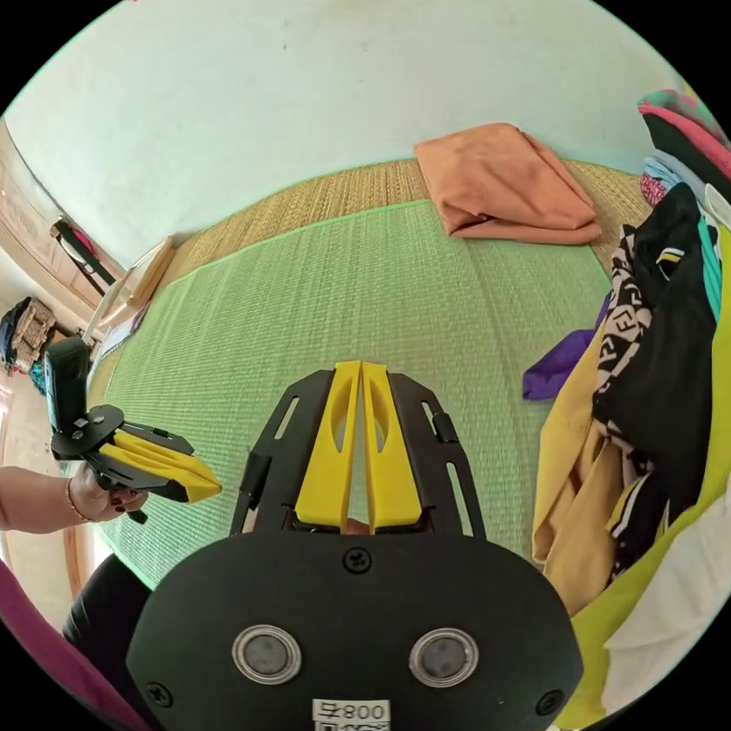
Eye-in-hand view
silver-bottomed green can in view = no
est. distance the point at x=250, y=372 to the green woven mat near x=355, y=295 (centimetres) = 20.5
